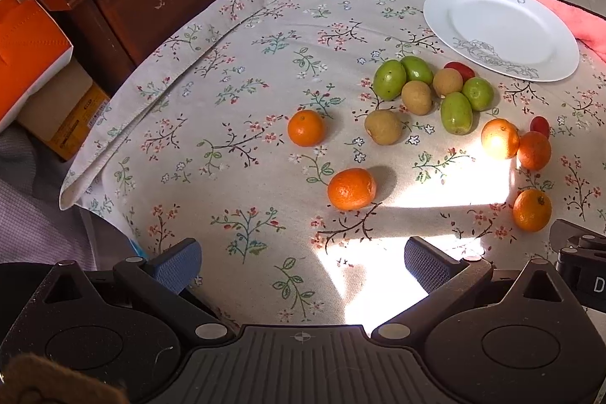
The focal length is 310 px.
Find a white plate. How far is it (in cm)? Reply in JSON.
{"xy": [494, 26], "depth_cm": 30.0}
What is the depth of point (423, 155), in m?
0.235
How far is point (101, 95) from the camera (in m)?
0.420
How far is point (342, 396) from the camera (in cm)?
4.3
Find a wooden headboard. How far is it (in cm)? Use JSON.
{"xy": [118, 5], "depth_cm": 26.6}
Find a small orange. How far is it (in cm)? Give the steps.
Location: (350, 190)
Endpoints: (327, 189), (376, 189)
Apparent size = 376 - 327 = 49 px
Real size: about 3.3 cm
Distance = focal length * real size / apparent size = 310 * 3.3 / 49 = 20.9 cm
